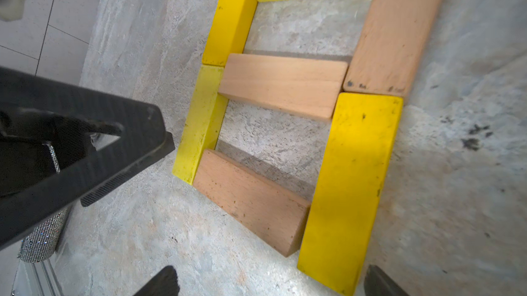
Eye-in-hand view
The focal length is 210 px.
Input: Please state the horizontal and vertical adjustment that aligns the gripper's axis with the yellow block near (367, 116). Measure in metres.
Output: right by 0.048 metres and up by 0.058 metres
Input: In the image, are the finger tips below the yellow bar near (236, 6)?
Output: yes
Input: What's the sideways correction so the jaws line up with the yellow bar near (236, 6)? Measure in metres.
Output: left by 0.025 metres
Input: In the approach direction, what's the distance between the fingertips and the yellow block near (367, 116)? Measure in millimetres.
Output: 38 millimetres
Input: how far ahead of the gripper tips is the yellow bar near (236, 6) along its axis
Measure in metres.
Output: 0.128 metres
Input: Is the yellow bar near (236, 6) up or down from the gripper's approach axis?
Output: up
